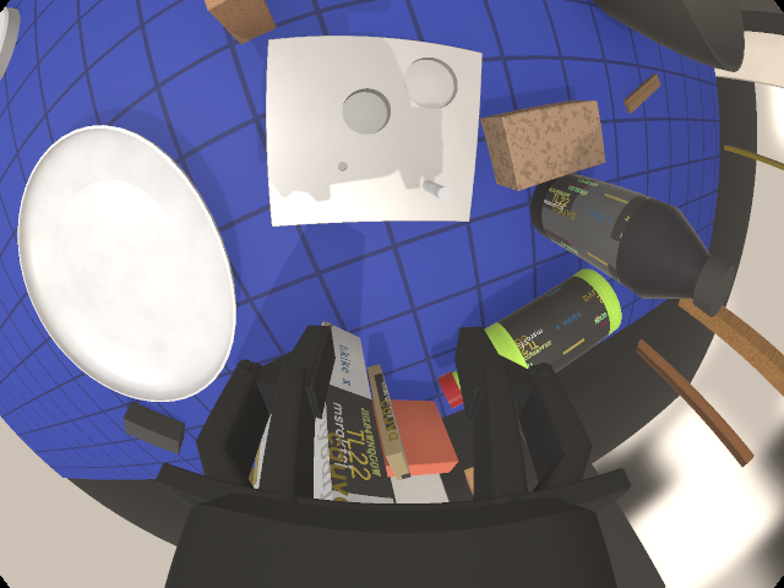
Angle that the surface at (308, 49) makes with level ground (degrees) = 0
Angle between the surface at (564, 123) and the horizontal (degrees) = 0
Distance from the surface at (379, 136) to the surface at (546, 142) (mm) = 107
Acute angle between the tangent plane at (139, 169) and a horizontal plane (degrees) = 19
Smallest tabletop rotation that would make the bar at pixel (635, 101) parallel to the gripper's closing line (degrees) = 41
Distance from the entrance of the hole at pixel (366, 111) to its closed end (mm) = 13
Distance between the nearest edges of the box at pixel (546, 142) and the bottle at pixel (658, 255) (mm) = 5
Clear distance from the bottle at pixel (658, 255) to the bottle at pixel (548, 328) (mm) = 29
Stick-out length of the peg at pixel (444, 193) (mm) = 29
